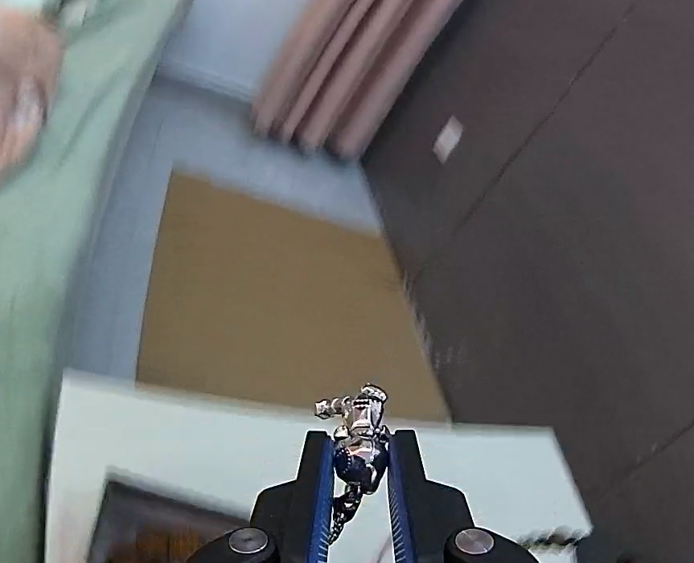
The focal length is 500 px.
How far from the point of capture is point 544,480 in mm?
410

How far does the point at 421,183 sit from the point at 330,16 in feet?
1.908

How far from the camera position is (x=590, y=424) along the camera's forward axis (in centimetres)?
77.7

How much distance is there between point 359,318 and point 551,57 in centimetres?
82.5

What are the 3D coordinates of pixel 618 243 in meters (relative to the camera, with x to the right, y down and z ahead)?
(0.503, -0.078, 0.825)

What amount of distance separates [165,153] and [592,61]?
3.699ft

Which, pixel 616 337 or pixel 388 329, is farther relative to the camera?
pixel 388 329

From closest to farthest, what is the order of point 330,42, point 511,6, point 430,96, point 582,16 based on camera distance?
point 582,16 → point 511,6 → point 330,42 → point 430,96

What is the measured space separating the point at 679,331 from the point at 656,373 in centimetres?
8.1

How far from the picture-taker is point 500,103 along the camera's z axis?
47.77 inches

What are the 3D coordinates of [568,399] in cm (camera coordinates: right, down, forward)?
(41.1, 21.5, 83.8)

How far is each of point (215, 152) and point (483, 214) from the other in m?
0.808

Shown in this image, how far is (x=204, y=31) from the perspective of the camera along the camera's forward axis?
143.4cm

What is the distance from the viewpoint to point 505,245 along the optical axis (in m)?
1.091

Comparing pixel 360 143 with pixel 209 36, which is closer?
pixel 209 36

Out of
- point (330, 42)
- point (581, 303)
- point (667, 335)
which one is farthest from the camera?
point (330, 42)

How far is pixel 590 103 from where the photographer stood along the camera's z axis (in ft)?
3.114

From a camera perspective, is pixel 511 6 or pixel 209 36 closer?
pixel 511 6

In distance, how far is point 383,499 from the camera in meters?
0.319

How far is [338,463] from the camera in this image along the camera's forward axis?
110 mm

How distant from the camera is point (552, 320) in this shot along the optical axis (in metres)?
0.921

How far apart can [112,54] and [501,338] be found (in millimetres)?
912

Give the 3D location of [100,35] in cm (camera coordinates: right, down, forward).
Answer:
(-37.7, -38.5, 62.8)
